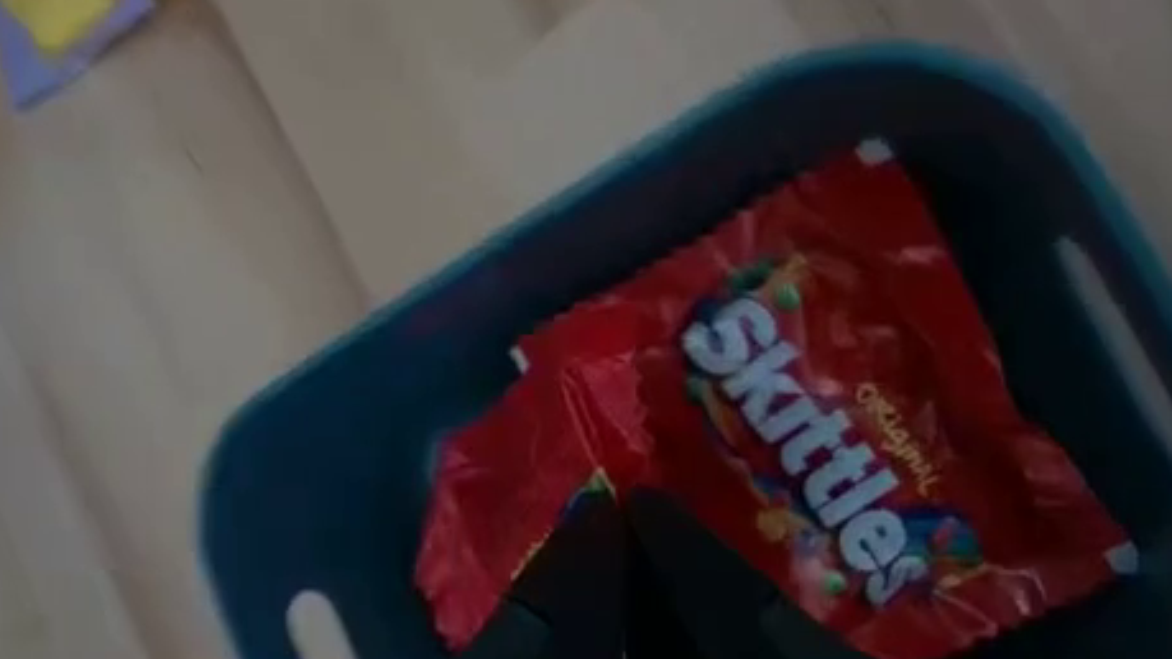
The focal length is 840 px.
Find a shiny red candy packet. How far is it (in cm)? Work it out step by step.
Pixel: (833, 435)
Edge pixels: (690, 246), (939, 657)
Apparent span = √((939 − 690)² + (657 − 246)²) = 481 px
True span ≈ 7.6 cm
Depth = focal length × true span ÷ apparent span = 840 × 7.6 ÷ 481 = 13.3 cm
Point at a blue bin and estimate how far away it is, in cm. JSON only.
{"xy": [935, 108], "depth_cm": 10.7}
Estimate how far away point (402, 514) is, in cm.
18.3
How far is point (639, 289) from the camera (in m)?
0.138
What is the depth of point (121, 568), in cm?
26.4
